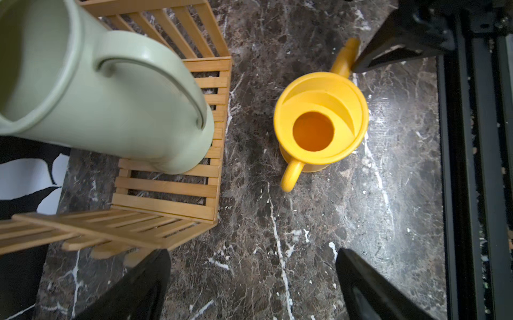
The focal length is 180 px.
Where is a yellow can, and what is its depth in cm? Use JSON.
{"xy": [319, 122], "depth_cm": 19.2}
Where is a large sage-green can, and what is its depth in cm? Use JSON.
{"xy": [96, 96], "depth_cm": 14.2}
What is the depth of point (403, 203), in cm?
26.2
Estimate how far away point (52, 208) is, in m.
0.392
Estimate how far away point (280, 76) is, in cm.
33.3
